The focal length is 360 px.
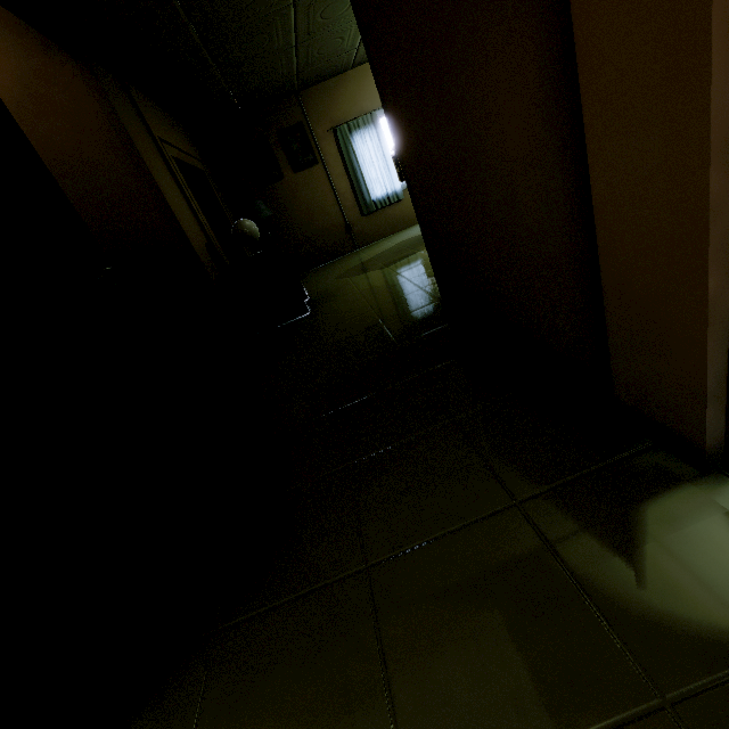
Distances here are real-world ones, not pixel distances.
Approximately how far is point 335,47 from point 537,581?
659 centimetres

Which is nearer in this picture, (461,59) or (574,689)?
(574,689)

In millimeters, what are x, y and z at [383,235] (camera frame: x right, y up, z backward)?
(382, 2627, -7406)

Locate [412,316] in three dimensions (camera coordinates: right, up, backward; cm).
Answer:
(38, 38, -287)

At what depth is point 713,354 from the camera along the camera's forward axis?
0.82 meters

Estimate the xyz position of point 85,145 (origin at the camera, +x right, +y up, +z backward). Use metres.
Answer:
(-2.49, 1.96, -3.26)

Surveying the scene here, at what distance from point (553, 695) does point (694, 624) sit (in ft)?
1.04

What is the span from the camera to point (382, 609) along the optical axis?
3.24 ft

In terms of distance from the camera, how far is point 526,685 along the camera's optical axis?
746 mm

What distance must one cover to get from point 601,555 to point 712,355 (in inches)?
21.0

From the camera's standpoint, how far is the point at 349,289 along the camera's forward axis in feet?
14.8

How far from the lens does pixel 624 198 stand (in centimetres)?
86

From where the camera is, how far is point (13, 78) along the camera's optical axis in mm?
3018

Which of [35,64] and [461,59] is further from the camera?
[35,64]

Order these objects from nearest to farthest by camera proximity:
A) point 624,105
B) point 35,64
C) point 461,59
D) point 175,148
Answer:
point 624,105 → point 461,59 → point 35,64 → point 175,148

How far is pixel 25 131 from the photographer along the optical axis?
316cm

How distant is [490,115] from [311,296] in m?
3.91

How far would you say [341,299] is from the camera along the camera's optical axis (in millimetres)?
4266

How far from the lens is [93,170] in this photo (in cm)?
333

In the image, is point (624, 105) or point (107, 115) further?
point (107, 115)

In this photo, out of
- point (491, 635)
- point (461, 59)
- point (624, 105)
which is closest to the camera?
point (624, 105)

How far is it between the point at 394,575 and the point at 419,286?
2.83 meters

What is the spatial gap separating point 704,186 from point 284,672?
143cm
